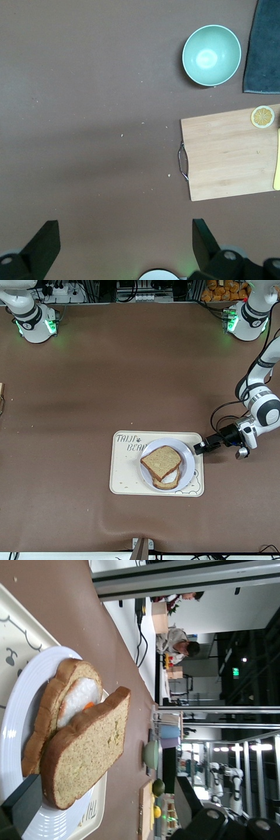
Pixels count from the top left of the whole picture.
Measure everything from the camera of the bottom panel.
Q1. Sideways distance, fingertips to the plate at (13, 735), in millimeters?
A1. 80mm left.

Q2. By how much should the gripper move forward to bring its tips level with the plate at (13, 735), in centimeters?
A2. 2.4cm.

